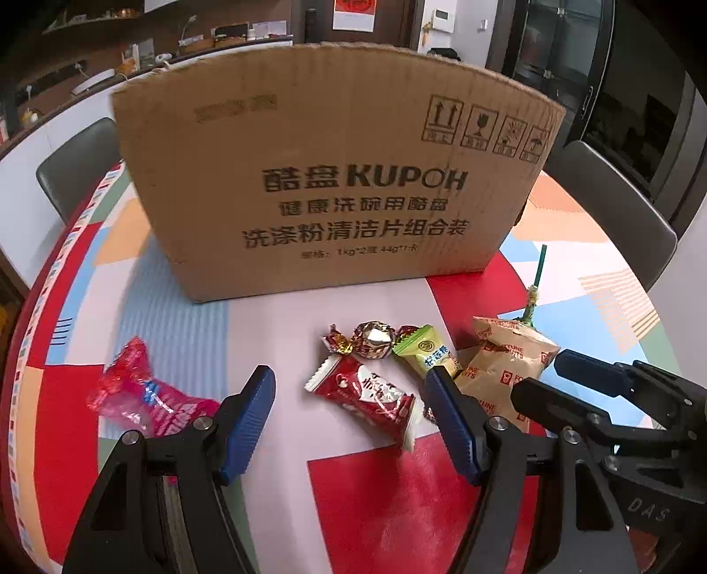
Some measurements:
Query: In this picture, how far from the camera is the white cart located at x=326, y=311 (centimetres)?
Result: This image doesn't seem to have a white cart in it.
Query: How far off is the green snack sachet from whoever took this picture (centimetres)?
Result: 14.4 cm
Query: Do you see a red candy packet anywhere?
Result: yes
